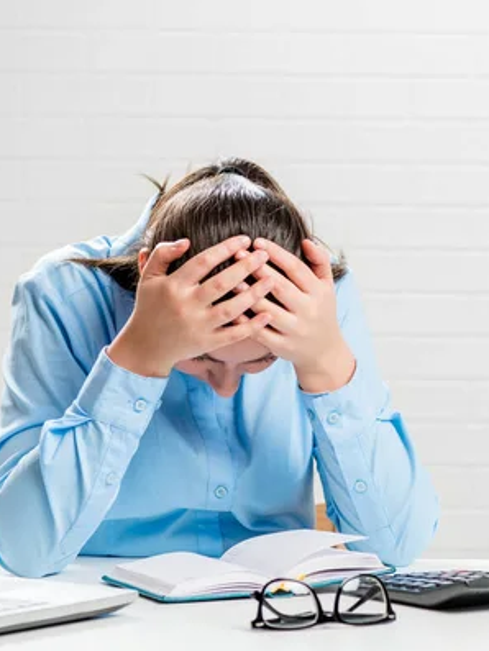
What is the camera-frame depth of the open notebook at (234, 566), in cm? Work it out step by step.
Edges: (106, 582), (366, 540)
Actual size across the view ≈ 30.4 cm
Apparent size = sqrt((366 - 106)^2 + (582 - 540)^2) = 263 px
Focal length ≈ 1300 px
Distance from the camera = focal length * actual size / apparent size = 1300 * 30.4 / 263 = 150.3 cm
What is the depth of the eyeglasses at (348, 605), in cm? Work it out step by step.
Edges: (251, 621), (396, 614)
Actual size across the view ≈ 15.3 cm
Apparent size = sqrt((396 - 251)^2 + (621 - 614)^2) = 145 px
Distance from the camera = focal length * actual size / apparent size = 1300 * 15.3 / 145 = 137.2 cm
